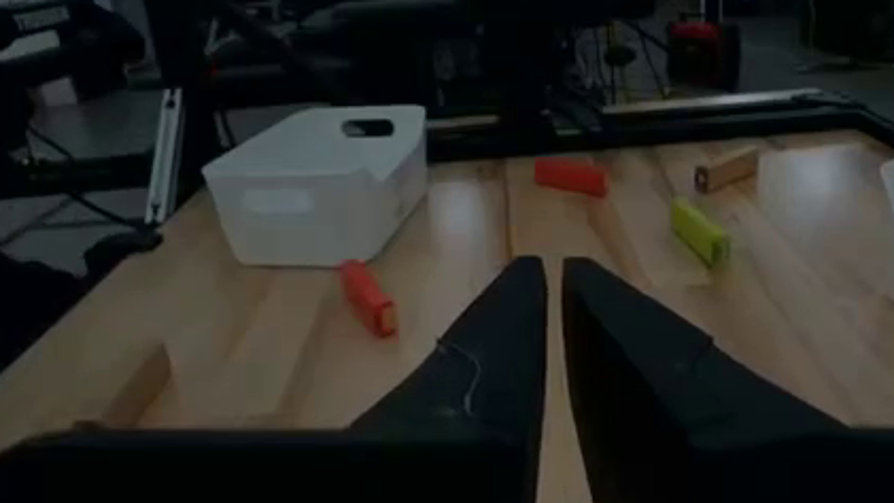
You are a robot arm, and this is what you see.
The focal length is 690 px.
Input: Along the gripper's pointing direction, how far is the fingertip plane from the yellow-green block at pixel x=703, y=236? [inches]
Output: 13.9in
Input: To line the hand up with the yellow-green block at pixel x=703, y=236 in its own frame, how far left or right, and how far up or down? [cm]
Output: Right: 14.2cm / down: 16.5cm
